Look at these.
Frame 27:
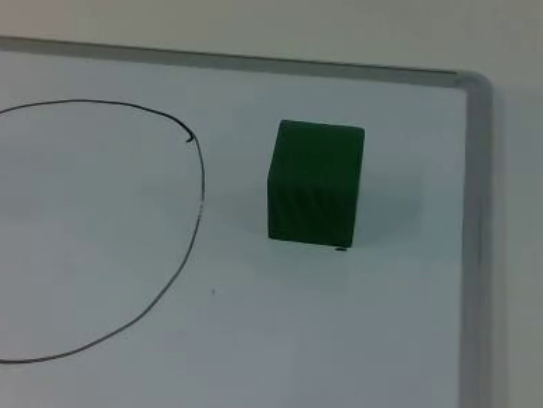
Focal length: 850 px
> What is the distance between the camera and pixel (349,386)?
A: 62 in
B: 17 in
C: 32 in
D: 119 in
B
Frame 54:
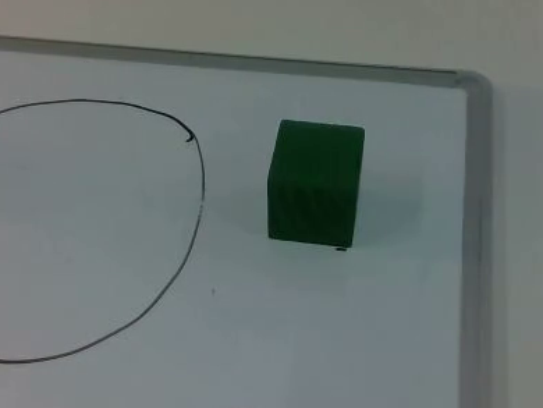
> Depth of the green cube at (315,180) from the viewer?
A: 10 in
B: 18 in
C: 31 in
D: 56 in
B
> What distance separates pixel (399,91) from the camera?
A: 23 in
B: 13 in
A
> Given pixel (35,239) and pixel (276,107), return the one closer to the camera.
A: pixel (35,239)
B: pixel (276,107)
A
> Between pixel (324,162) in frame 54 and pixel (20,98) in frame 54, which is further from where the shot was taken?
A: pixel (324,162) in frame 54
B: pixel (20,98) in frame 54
B
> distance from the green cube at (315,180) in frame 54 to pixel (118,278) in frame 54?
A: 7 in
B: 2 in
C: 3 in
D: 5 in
D
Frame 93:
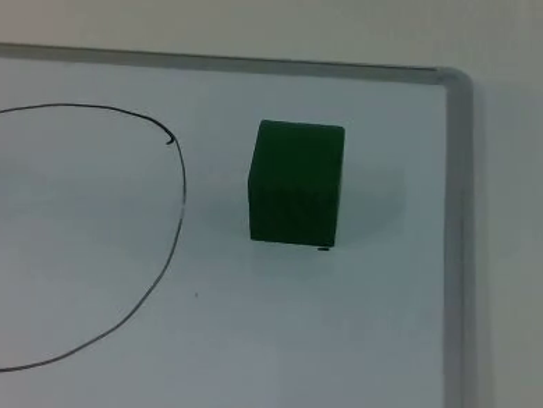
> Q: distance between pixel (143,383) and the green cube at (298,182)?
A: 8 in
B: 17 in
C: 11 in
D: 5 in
D
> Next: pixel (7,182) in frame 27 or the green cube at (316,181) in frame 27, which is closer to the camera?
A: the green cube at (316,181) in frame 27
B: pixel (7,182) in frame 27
A
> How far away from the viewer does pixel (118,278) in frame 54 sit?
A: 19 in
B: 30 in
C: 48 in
A
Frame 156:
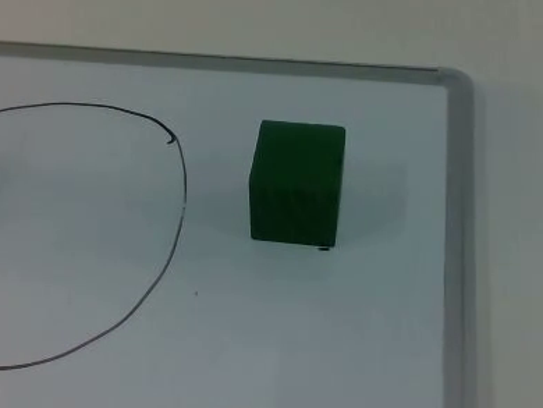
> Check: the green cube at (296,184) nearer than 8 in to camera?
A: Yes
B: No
B
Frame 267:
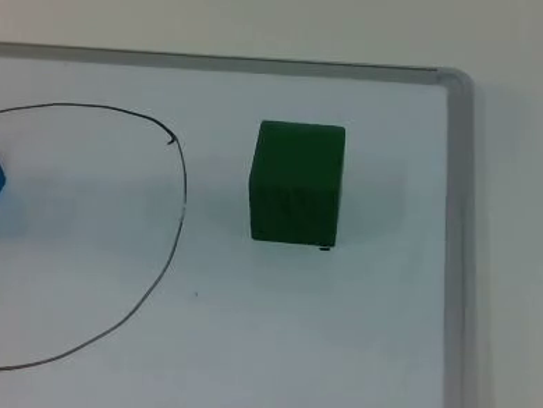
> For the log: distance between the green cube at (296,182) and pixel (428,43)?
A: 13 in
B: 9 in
B
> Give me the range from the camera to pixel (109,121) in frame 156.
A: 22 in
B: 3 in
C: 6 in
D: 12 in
A
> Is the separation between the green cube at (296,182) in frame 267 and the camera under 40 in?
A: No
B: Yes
B
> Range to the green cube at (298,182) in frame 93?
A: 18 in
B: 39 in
A
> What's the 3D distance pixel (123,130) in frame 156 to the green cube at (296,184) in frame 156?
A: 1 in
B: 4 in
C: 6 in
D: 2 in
C
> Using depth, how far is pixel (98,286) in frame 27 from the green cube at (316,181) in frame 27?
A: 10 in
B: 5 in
B
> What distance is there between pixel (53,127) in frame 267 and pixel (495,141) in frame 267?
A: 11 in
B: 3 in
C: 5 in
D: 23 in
A
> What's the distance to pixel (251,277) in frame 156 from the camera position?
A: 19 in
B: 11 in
A
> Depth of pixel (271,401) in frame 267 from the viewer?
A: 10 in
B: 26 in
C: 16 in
C
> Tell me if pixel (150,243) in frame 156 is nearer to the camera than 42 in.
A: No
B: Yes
B
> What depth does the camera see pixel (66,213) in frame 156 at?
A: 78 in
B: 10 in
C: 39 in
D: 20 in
D
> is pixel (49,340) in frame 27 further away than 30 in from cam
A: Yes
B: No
B
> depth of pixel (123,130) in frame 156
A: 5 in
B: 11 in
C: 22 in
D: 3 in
C
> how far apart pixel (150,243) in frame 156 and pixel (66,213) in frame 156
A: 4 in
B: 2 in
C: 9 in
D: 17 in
B
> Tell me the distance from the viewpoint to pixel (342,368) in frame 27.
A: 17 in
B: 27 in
A
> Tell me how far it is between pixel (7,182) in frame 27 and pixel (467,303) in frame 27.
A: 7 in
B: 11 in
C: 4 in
B
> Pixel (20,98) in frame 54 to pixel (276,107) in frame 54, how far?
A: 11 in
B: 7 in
B
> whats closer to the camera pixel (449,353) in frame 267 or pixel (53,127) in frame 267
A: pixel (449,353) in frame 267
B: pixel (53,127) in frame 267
A
